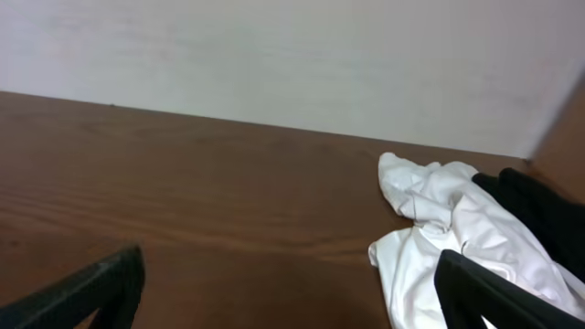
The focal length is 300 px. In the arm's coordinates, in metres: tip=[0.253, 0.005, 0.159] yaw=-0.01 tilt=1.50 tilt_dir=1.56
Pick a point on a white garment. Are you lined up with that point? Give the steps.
White garment: pixel (457, 228)
Where the gripper would land, going straight down: below the image
Error right in the image ≈ 0.209 m
Error up in the image ≈ 0.205 m
Image right, in the arm's axes = (cos(yaw), sin(yaw)) = (cos(-0.01), sin(-0.01)) = (1.000, -0.010)
Image up, in the arm's axes = (-sin(yaw), cos(yaw)) = (0.010, 1.000)
Move = error right * image right + error up * image up = 0.209 * (1.000, -0.010) + 0.205 * (0.010, 1.000) = (0.211, 0.203) m
New position = tip + move = (0.253, 0.005) + (0.211, 0.203) = (0.464, 0.208) m
Length of the move = sqrt(0.211^2 + 0.203^2) = 0.293 m
Lined up (within 0.02 m)? 0.293 >= 0.02, so no
